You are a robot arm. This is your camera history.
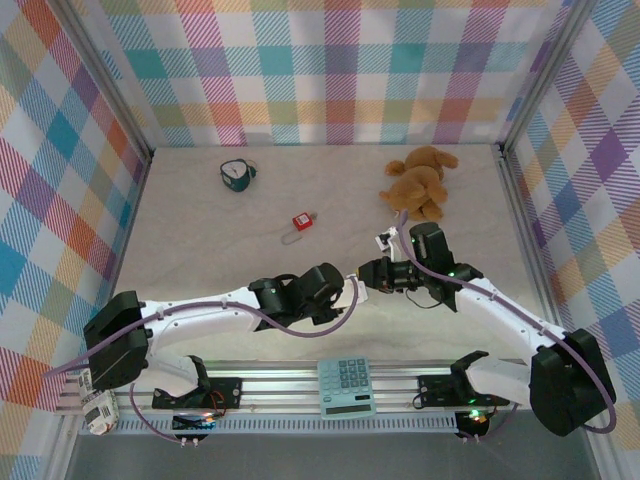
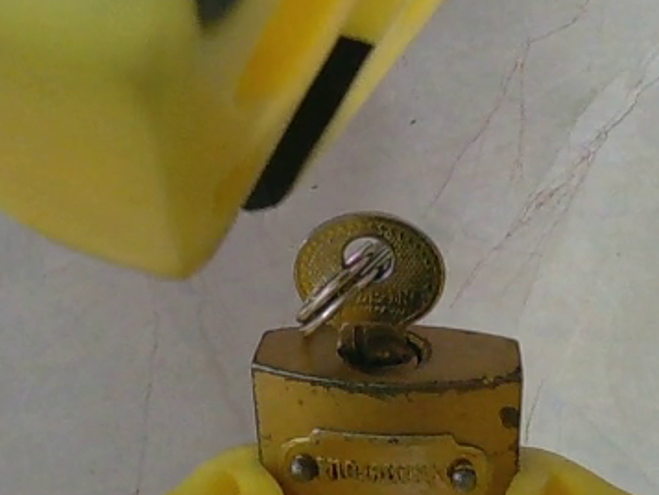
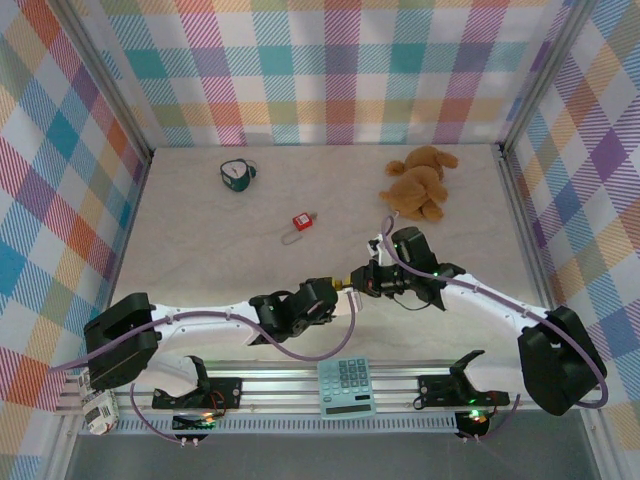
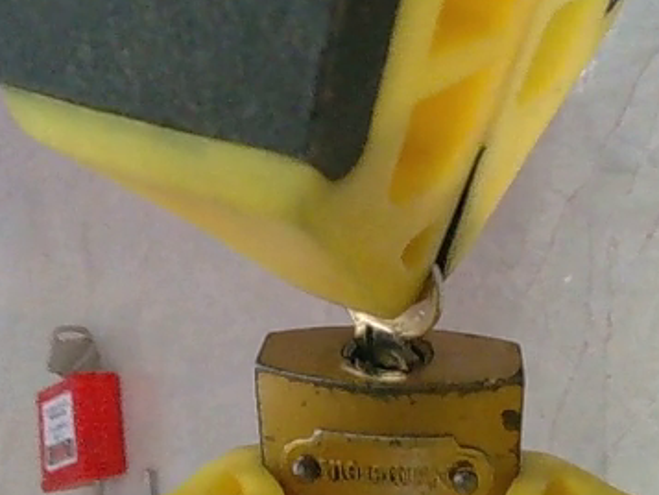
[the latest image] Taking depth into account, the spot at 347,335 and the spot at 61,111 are 5 cm apart.
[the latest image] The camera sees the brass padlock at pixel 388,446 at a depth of 8 cm.
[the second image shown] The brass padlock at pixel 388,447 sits 8 cm from the camera.
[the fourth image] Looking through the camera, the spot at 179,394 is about 30 cm away.
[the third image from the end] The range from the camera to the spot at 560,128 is 21 cm.
